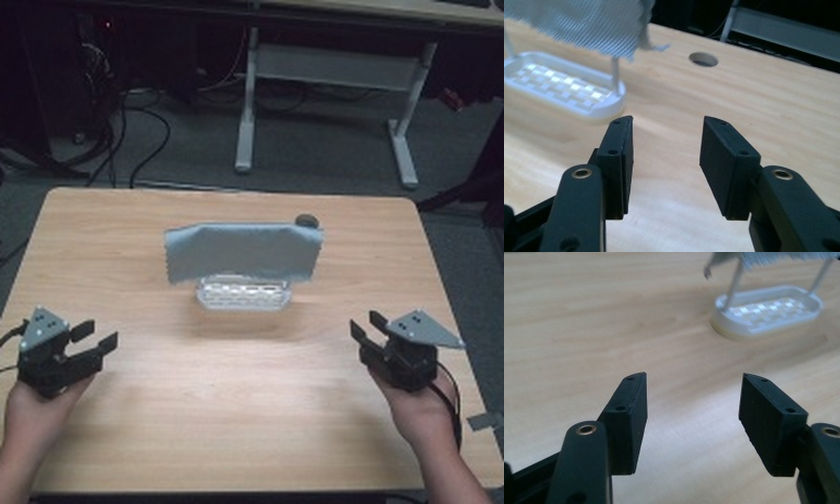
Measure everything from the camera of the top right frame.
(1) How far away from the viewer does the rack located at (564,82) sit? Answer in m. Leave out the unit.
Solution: 0.285
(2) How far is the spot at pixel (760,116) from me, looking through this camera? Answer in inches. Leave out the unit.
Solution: 12.4
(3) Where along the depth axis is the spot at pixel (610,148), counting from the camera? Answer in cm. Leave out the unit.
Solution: 7.6
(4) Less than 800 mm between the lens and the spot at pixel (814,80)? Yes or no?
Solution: Yes.
